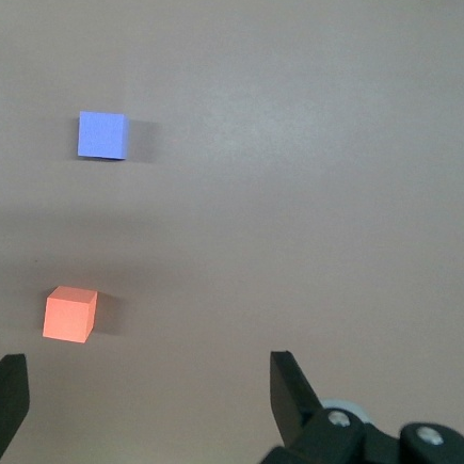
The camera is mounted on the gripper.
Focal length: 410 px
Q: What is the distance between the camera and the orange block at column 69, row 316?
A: 593 mm.
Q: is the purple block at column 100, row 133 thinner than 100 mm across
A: Yes.
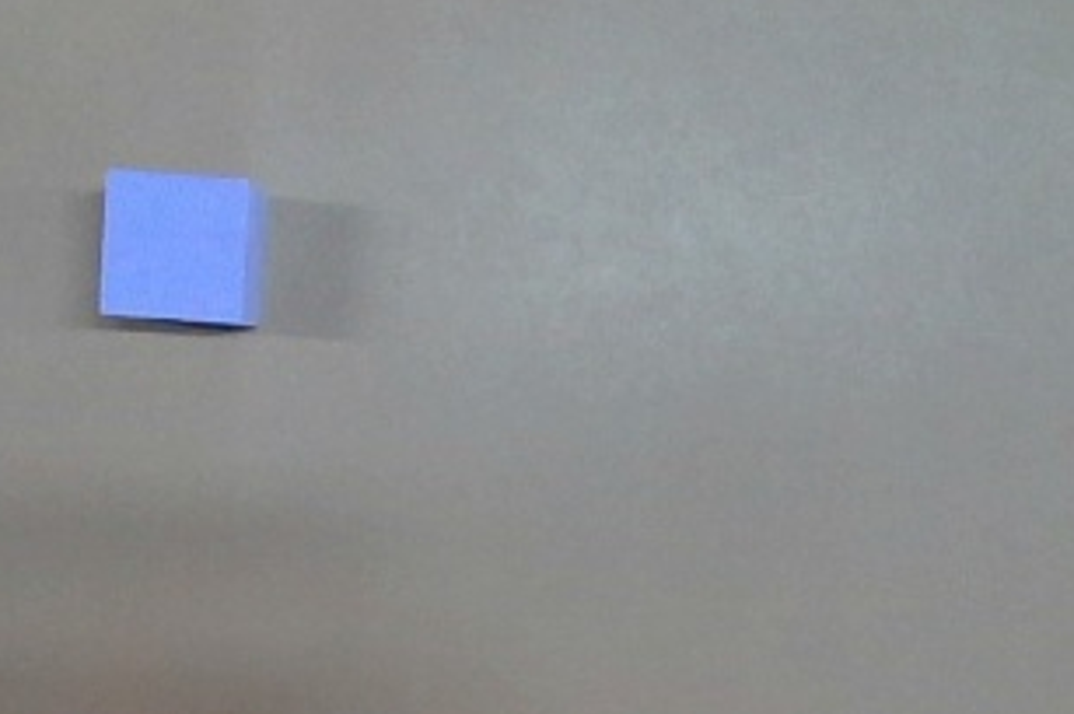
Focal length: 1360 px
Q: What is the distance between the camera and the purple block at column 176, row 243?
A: 562 mm.
